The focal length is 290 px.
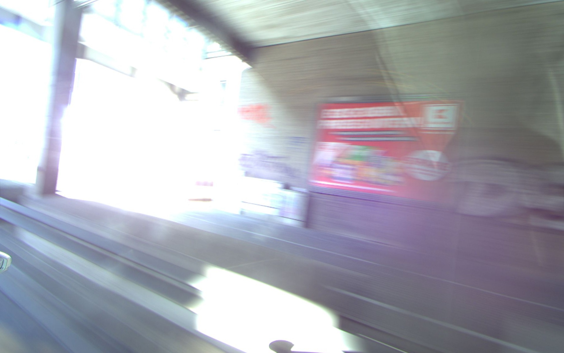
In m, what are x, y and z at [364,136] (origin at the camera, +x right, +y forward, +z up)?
(2.33, 8.37, 1.32)

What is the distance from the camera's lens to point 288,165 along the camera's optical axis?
9.72 m

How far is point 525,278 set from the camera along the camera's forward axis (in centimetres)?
593

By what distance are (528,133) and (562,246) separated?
2457 millimetres

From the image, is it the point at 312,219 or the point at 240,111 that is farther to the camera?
the point at 240,111

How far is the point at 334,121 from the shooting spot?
890 cm

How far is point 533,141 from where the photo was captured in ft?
21.5

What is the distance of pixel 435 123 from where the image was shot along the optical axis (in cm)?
194

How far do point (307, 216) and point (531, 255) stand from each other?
5.46 m

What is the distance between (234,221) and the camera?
8.60 metres

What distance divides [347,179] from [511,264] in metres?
4.29

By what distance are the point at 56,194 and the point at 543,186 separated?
32.5ft

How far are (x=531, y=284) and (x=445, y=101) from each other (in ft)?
18.7

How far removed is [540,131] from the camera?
21.3 feet

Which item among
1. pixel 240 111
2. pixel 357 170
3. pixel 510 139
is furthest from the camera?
pixel 240 111

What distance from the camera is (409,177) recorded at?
773cm

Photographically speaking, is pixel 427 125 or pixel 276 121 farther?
pixel 276 121

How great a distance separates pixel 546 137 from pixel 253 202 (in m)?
7.79

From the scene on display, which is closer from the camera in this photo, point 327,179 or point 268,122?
point 327,179

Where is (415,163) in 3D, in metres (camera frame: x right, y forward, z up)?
(3.48, 7.65, 0.54)

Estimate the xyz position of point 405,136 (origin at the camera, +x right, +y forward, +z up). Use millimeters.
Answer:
(3306, 7819, 1255)

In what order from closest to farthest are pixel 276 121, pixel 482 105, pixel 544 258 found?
pixel 482 105
pixel 544 258
pixel 276 121

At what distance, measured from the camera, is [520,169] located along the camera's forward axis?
6.61 meters
